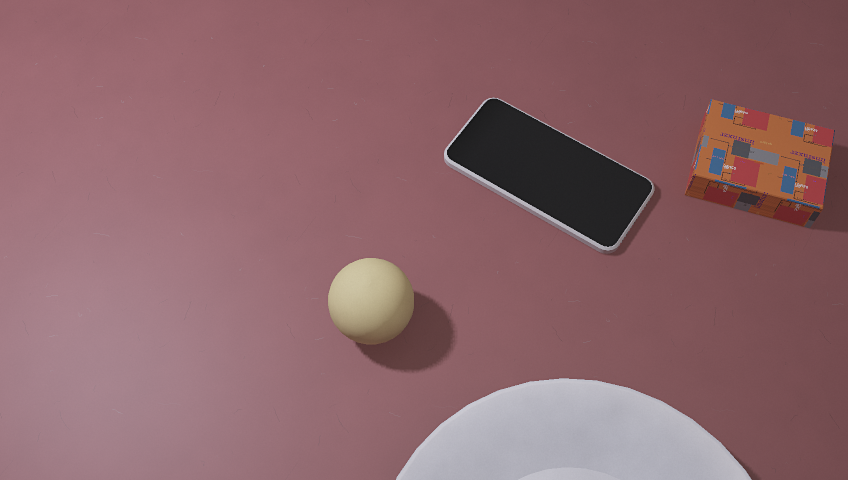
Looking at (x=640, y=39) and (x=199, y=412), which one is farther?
(x=640, y=39)

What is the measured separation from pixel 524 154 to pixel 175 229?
0.850 feet

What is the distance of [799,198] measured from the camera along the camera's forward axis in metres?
0.676

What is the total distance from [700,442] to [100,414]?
15.05 inches

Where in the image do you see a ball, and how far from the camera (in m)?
[371, 301], 0.612 m

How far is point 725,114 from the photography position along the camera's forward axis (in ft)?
2.332

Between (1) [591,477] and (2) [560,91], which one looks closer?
(1) [591,477]

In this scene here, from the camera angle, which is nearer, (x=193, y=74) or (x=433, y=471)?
(x=433, y=471)

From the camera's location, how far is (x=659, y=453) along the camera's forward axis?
606 mm

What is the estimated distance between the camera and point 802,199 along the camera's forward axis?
676 mm

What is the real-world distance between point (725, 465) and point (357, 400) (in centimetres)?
23.4

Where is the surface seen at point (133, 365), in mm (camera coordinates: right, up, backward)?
(-194, -84, -649)

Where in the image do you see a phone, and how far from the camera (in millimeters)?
(550, 174), 711 millimeters

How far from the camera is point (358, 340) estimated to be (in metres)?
0.629

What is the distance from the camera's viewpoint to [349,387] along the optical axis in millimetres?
641

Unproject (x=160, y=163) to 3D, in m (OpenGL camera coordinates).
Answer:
(-0.196, 0.057, -0.726)

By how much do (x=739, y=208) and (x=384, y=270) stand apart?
26.9 centimetres

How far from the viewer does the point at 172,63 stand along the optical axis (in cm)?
77.1

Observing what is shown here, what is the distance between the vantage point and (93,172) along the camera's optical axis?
72.3 centimetres
